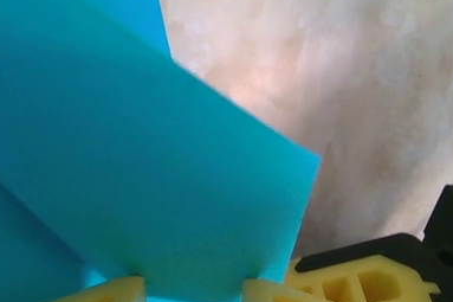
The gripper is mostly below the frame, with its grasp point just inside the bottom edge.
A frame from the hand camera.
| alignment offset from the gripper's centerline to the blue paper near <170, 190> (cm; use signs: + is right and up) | (-0.5, 2.1) |
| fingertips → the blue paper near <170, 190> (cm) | 2.3 |
